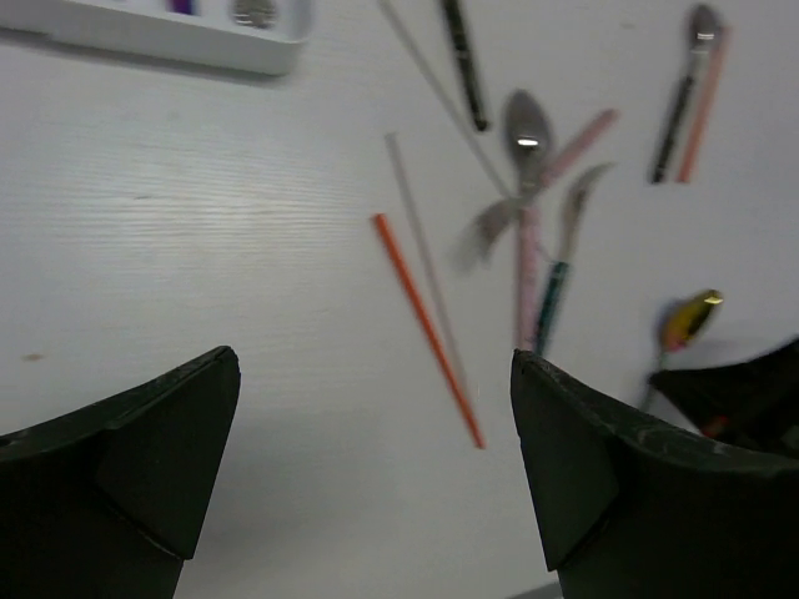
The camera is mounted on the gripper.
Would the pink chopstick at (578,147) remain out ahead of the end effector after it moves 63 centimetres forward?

no

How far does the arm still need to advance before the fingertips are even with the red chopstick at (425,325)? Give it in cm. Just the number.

12.7

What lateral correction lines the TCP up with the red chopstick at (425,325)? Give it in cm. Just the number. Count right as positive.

2.9

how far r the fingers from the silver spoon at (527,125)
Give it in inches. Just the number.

12.0

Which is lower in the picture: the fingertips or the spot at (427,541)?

the spot at (427,541)

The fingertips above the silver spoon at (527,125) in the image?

no

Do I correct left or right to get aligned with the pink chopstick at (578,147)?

right

